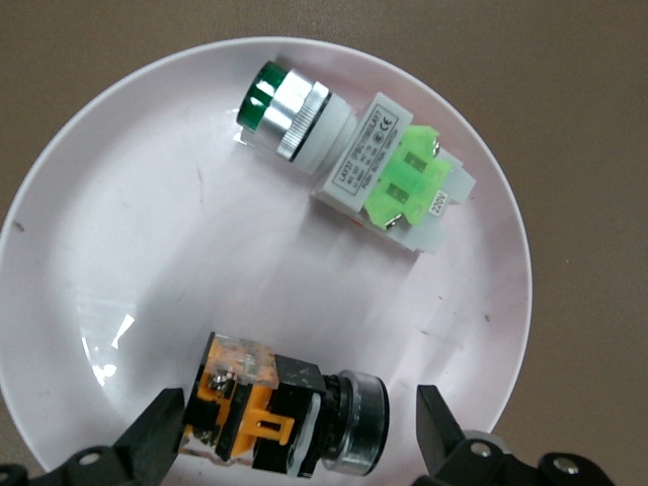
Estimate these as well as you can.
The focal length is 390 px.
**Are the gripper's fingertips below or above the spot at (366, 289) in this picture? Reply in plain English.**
The gripper's fingertips appear below the spot at (366, 289) in the picture.

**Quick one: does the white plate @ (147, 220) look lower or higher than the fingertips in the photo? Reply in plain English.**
In the photo, the white plate @ (147, 220) appears higher than the fingertips.

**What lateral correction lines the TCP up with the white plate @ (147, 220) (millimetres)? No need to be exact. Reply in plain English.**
Around 54 mm left.

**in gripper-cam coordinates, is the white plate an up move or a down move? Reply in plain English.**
Up, toward the white plate.

